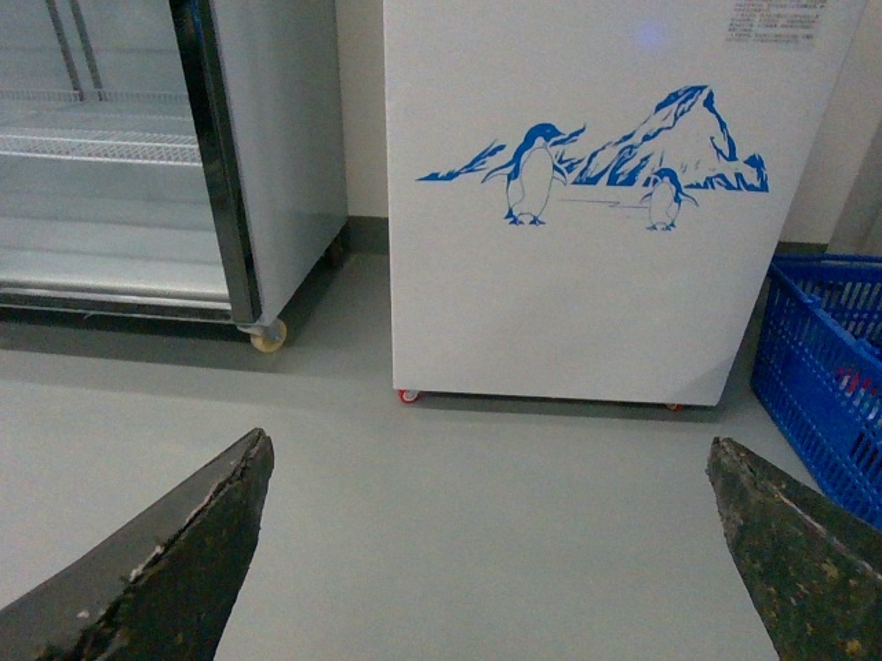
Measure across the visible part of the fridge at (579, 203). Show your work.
Actual size ≈ 48.1 cm
Opposite edges: (389, 203), (790, 203)
Size in the image = 790 - 389 = 401 px
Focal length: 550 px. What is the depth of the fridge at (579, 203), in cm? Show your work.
Depth = focal length * actual size / size in the image = 550 * 48.1 / 401 = 66.0 cm
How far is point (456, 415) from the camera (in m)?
0.868
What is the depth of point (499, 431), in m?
0.841
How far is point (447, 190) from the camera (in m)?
0.674
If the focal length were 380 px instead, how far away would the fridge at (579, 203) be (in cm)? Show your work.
Depth = focal length * actual size / size in the image = 380 * 48.1 / 401 = 45.6 cm
